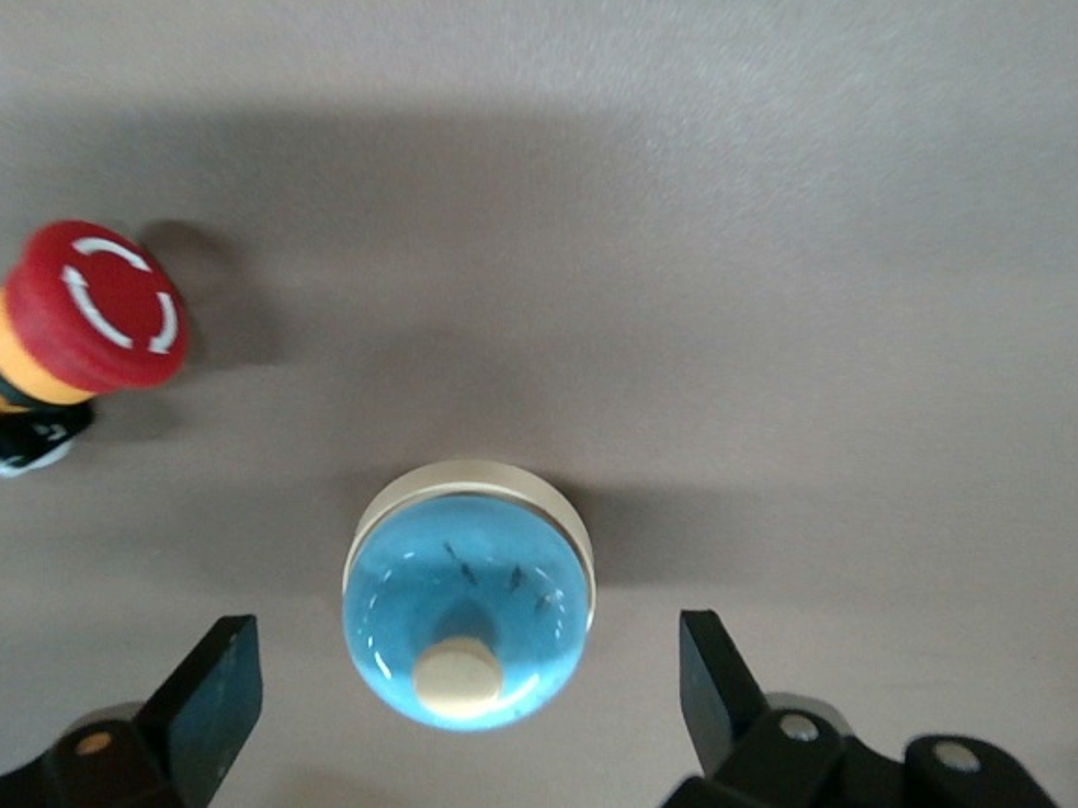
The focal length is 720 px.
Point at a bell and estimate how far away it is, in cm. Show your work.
Position in the image: (470, 600)
Endpoints: (468, 460), (468, 730)
Span in pixels = 730 − 460 = 270 px
Actual span ≈ 6.2 cm
Depth = focal length × actual span ÷ span in pixels = 720 × 6.2 ÷ 270 = 16.5 cm
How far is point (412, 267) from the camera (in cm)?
16.7
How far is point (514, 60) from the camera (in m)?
0.153
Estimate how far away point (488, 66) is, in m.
0.153
